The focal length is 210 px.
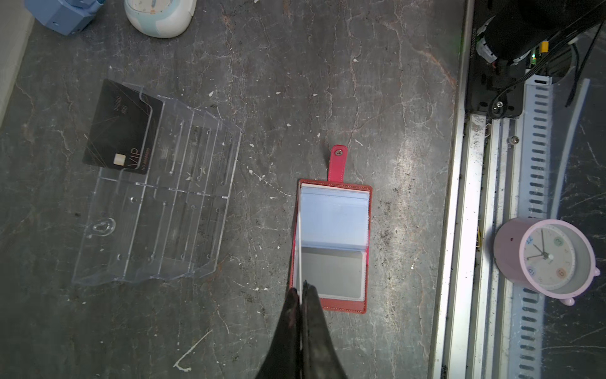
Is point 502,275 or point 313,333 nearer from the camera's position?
point 313,333

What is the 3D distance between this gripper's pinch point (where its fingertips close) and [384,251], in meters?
0.232

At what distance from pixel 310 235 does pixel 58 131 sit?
42.8 cm

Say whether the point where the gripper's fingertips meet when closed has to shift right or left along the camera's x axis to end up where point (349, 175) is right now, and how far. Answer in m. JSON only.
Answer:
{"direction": "right", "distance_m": 0.068}

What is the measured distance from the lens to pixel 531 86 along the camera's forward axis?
0.993 ft

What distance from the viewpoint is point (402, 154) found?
305 mm

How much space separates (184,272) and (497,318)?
1.392 ft

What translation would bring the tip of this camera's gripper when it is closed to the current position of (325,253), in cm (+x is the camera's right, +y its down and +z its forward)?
(3.2, 4.2, 19.2)

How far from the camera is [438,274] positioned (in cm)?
28.8

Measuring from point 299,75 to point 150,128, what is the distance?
21.4 centimetres

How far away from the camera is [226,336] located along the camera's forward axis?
291 mm

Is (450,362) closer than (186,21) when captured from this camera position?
Yes

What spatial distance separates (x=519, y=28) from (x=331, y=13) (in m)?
0.241

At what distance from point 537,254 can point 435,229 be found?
111 mm

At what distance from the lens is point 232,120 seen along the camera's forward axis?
12.77 inches

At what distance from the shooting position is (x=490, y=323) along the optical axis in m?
0.275

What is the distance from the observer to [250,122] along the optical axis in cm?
32.3

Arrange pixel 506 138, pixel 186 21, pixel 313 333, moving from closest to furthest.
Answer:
pixel 313 333 < pixel 506 138 < pixel 186 21

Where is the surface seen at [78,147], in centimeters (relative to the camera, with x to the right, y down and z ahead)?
(-35.3, -4.6, 33.3)

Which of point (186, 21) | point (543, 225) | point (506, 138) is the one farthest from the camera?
point (186, 21)

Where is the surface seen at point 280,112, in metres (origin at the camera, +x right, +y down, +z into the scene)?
(-0.034, -0.095, 0.322)

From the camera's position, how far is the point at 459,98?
310mm

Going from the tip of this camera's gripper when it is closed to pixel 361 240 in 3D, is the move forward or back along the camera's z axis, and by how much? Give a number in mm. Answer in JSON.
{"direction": "forward", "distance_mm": 191}

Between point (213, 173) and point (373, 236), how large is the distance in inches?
9.73

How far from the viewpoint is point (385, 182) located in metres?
0.303

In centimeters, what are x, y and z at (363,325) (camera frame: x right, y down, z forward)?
(8.1, 18.2, 28.3)
